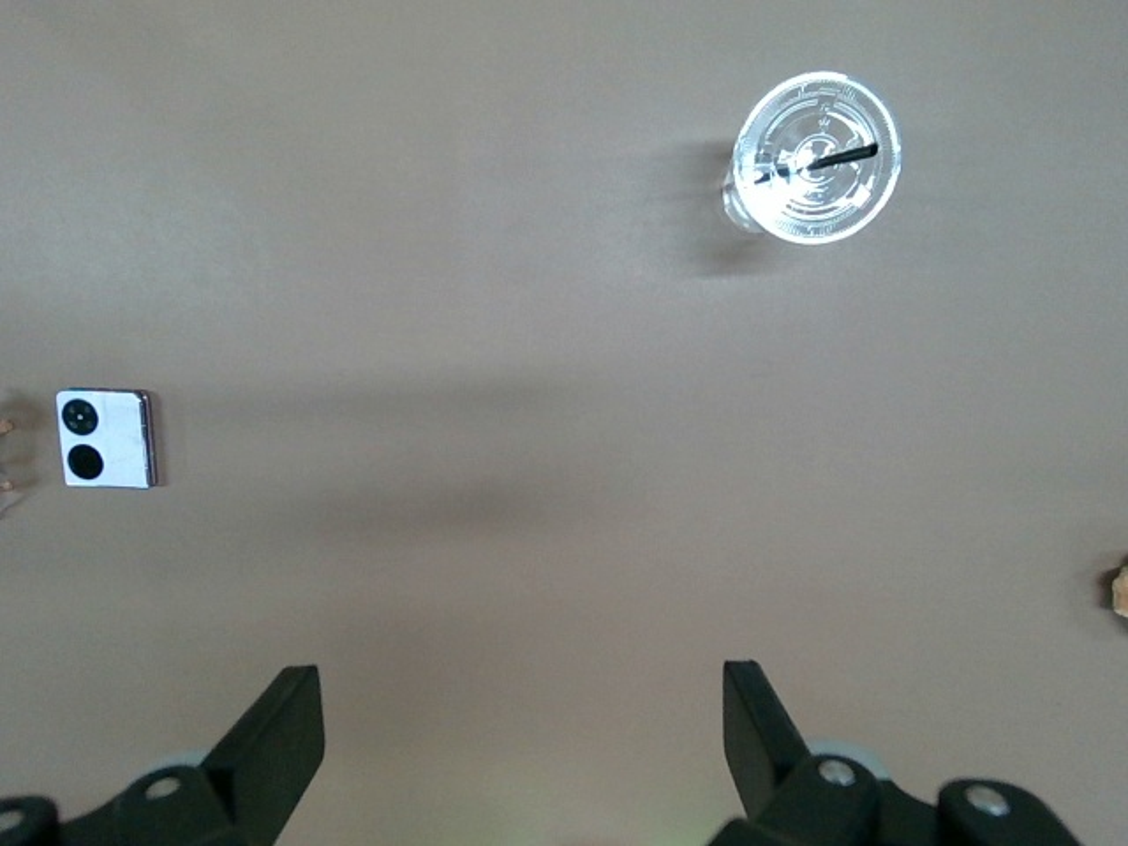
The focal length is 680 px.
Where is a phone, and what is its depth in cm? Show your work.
Location: (103, 423)
Endpoints: (107, 390), (107, 485)
Apparent span = 485 - 390 = 95 px
Physical span ≈ 8.4 cm
Distance = focal length * physical span / apparent span = 680 * 8.4 / 95 = 60.1 cm
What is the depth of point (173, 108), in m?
0.542
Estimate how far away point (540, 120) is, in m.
0.533
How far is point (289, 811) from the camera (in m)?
0.131
